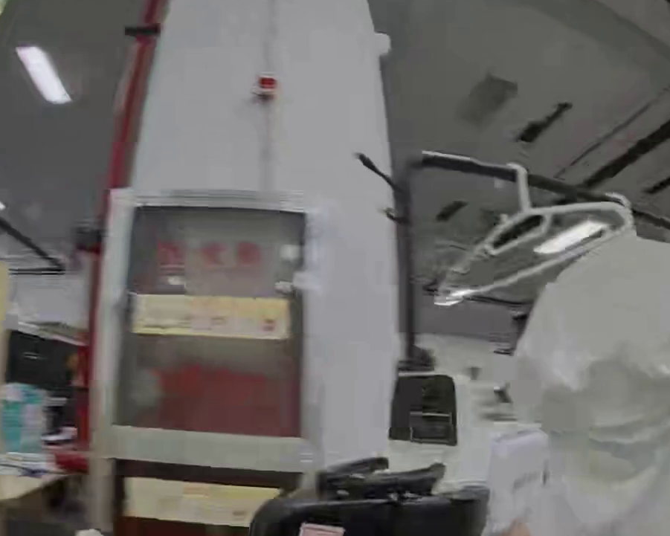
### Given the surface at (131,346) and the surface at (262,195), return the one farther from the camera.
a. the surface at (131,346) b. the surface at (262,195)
b

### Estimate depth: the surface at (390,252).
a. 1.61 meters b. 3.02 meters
a

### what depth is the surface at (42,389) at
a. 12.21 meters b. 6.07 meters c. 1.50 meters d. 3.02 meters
c

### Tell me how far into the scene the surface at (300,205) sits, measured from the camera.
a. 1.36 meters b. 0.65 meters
a

